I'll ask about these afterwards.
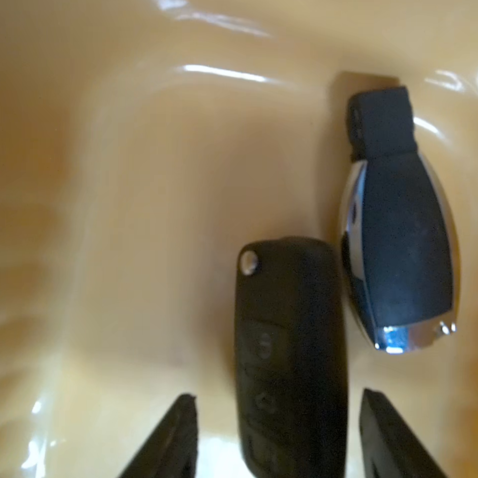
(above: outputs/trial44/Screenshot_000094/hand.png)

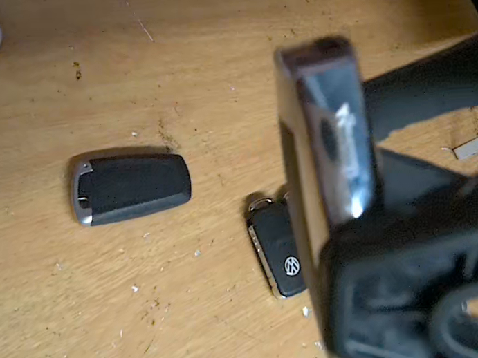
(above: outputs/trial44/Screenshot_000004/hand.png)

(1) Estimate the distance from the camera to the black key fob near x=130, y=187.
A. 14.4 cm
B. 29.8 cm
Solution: B.
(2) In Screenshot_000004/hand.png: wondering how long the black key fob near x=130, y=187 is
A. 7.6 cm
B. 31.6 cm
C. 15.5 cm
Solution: A.
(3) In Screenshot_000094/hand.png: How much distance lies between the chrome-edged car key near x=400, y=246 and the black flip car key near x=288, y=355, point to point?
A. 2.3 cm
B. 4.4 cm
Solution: B.
